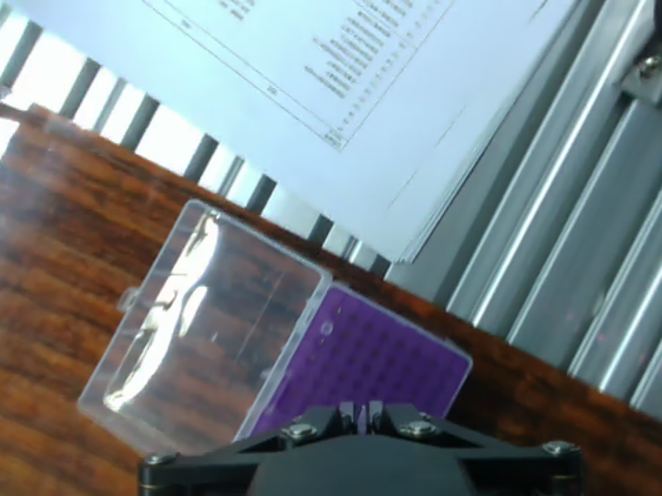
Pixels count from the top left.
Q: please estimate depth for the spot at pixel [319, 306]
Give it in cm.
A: Depth: 31.2 cm.
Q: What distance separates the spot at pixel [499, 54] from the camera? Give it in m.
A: Maybe 0.350 m.
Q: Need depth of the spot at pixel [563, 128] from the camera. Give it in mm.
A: Close to 350 mm.
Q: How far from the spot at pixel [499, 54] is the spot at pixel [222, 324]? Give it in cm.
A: Roughly 22.0 cm in a straight line.
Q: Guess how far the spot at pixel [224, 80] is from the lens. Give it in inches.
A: Close to 14.2 in.
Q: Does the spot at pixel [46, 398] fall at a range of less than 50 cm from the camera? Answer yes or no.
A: Yes.
